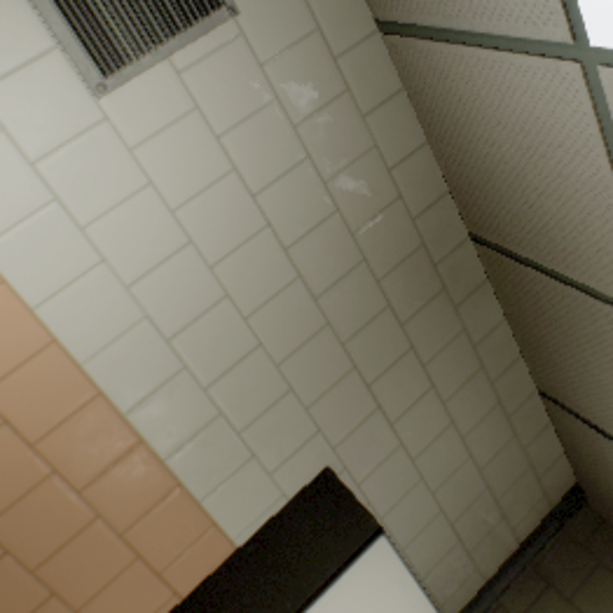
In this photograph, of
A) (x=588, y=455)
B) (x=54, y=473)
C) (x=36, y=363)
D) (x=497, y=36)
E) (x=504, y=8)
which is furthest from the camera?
(x=588, y=455)

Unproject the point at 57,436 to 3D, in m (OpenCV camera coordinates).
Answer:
(-0.77, 0.37, 2.61)

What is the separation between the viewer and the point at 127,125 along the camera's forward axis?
2.30 meters

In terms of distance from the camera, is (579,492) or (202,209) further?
(579,492)

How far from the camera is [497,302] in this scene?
11.0 feet

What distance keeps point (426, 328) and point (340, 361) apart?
0.42m

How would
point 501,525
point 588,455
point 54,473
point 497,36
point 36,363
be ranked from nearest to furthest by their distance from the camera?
point 497,36
point 36,363
point 54,473
point 588,455
point 501,525

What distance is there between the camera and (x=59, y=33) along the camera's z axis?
6.87 ft

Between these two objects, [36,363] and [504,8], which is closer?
[504,8]

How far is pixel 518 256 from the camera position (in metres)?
2.87

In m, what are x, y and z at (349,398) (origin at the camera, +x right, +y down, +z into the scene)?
(0.19, 0.34, 3.14)

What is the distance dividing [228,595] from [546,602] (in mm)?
1866

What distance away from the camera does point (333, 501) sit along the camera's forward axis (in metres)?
3.08

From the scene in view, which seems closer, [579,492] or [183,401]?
[183,401]

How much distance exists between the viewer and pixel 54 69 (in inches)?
84.3

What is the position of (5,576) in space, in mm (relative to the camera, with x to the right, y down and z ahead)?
(-925, 810, 2722)

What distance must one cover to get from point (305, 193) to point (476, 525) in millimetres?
2036

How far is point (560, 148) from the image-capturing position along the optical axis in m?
2.11

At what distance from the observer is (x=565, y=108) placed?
6.41ft

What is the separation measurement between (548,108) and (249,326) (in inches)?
52.1

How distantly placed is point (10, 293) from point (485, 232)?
1702 millimetres

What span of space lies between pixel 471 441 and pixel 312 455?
34.1 inches

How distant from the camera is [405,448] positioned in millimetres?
3405
